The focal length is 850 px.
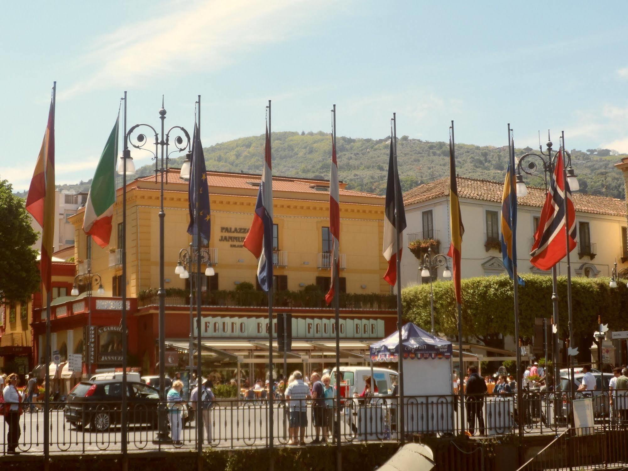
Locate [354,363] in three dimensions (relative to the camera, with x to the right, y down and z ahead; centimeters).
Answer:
(199, 635, 4212)

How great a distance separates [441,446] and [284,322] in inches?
198

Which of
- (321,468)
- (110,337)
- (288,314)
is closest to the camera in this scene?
(321,468)

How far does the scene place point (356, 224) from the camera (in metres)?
49.0

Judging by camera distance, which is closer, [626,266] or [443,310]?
[443,310]

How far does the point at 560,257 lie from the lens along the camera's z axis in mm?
21750

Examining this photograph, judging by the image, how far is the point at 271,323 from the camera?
17656mm

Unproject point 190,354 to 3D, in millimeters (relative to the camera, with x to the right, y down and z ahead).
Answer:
(-3850, 3703, 26531)

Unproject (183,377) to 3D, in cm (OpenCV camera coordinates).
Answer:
(-563, 615, 3675)

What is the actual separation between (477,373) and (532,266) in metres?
32.9

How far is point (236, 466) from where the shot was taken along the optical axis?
1722 centimetres

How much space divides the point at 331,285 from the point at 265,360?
17.9m

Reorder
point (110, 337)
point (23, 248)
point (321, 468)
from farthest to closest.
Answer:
point (23, 248) → point (110, 337) → point (321, 468)

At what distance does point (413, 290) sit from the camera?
4728 centimetres

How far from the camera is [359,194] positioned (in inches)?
2037

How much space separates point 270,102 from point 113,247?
2819cm

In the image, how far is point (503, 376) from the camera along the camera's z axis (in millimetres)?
27984

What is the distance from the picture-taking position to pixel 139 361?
1642 inches

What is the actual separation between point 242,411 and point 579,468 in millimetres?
7915

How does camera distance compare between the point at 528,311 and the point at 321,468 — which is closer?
the point at 321,468

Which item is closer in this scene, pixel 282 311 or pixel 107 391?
pixel 107 391

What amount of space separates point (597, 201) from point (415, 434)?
155 ft

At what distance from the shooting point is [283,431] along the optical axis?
59.8 ft
